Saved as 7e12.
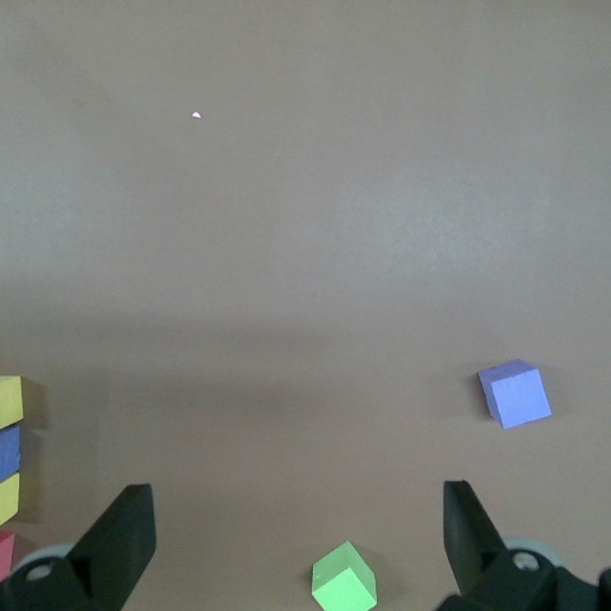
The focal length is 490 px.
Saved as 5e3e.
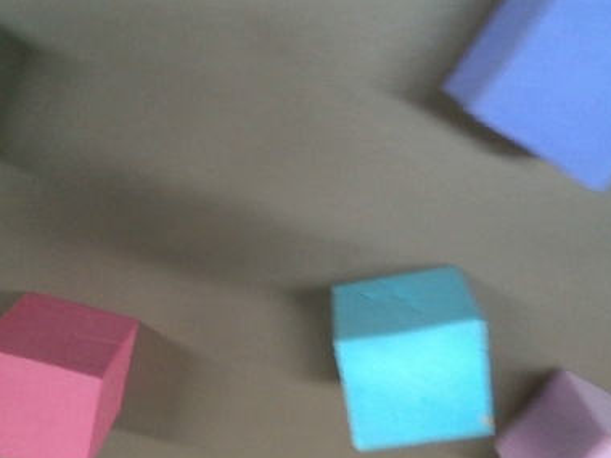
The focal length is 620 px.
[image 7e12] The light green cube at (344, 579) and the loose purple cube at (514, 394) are 0.312 m apart.
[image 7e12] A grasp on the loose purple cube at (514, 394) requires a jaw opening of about 0.068 m.
